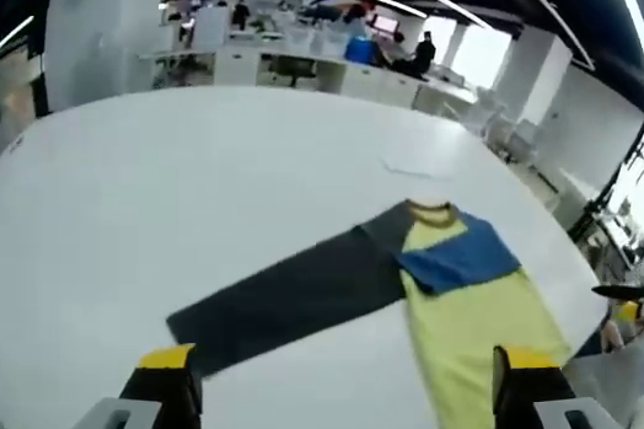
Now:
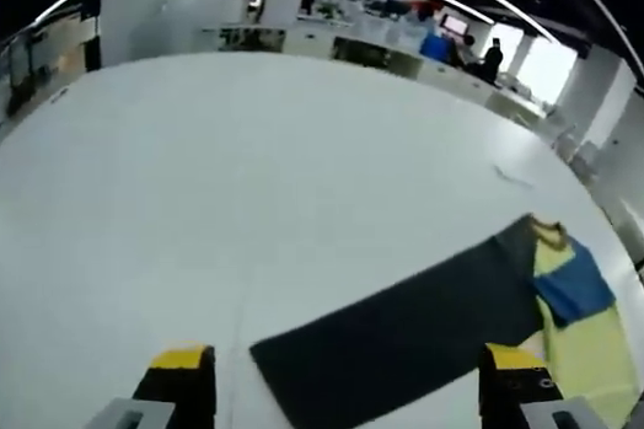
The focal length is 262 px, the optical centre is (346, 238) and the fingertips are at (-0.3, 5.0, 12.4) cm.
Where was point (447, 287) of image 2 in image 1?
[306, 268]
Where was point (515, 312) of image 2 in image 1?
[374, 286]
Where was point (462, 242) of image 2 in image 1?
[326, 234]
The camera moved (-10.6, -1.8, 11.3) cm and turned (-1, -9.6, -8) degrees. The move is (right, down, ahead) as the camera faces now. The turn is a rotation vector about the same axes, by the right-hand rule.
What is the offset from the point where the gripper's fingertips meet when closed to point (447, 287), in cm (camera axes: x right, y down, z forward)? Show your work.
In image 1: (306, 268)
Lens distortion: too large to triangulate
Depth by eye ≈ 25.4 cm
Right of the camera ≈ 10.6 cm
Down from the camera ≈ 5.0 cm
Offset = (right, down, depth) − fingertips = (10.6, 5.0, 25.4) − (-0.3, 5.0, 12.4) = (10.9, 0.0, 13.0) cm
Between the fingers? no
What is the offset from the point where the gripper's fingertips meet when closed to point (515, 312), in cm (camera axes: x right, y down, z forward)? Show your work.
In image 1: (374, 286)
Lens distortion: too large to triangulate
Depth by eye ≈ 25.1 cm
Right of the camera ≈ 19.9 cm
Down from the camera ≈ 8.7 cm
Offset = (right, down, depth) − fingertips = (19.9, 8.7, 25.1) − (-0.3, 5.0, 12.4) = (20.2, 3.7, 12.7) cm
Between the fingers? no
